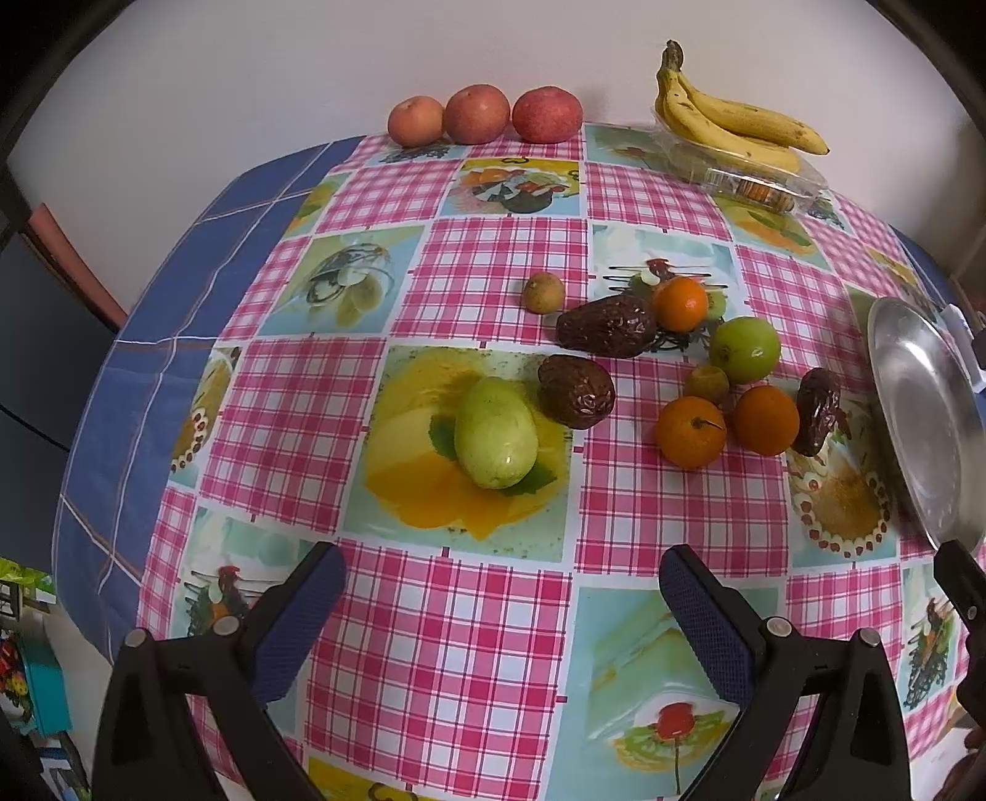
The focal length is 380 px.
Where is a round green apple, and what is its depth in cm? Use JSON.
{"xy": [744, 350], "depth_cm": 17.0}
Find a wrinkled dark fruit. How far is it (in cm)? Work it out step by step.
Position in the image: (578, 392)
Opposite edges: (538, 392), (615, 392)
Span in pixels = 615 − 538 = 77 px
True span ≈ 3.7 cm
Depth = focal length × true span ÷ span in pixels = 380 × 3.7 ÷ 77 = 18.3 cm
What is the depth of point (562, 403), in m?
0.176
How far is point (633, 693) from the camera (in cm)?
13.8
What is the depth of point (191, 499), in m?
0.196
